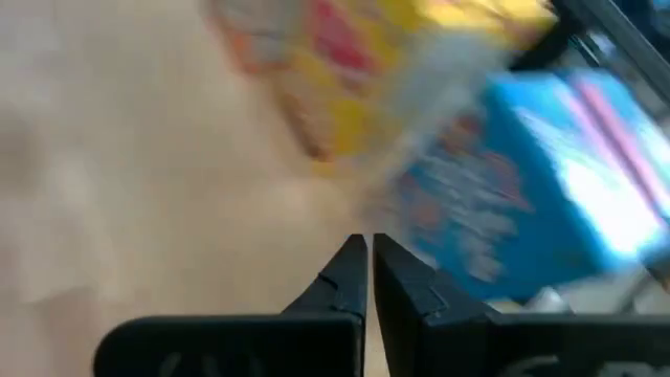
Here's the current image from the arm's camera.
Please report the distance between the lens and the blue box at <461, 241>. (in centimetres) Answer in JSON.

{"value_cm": 13.4}

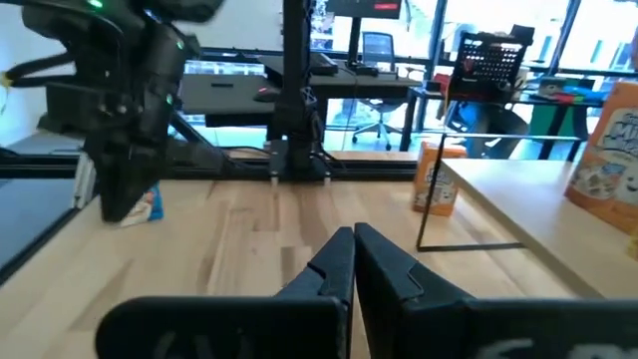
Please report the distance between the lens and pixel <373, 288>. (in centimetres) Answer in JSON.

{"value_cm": 7.8}

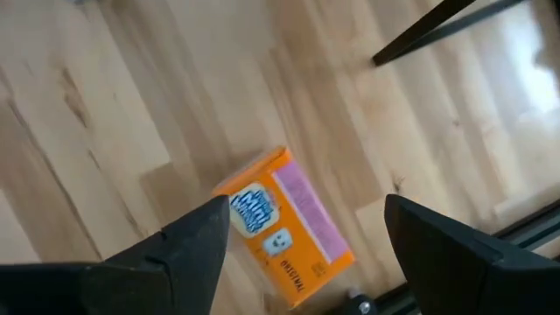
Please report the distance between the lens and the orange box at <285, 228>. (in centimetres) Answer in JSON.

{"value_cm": 13.8}

